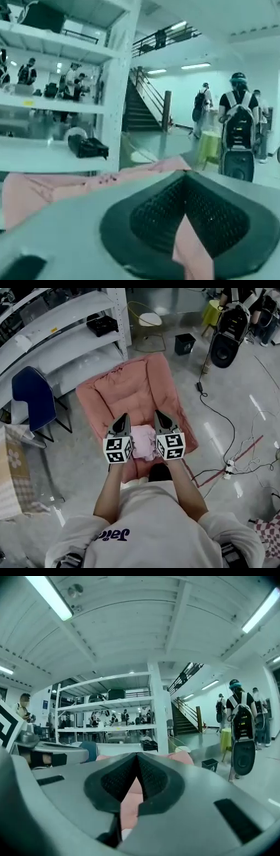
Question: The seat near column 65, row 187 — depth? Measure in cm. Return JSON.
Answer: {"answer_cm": 44}

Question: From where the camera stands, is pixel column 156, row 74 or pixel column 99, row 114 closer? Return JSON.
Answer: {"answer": "pixel column 99, row 114"}

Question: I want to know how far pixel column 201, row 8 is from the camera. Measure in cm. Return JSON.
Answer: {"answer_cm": 167}

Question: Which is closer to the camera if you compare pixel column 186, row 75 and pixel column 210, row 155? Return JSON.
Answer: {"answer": "pixel column 210, row 155"}

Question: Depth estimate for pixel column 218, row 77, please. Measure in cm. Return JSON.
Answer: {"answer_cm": 373}

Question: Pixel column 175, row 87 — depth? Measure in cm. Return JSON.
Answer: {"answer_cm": 514}

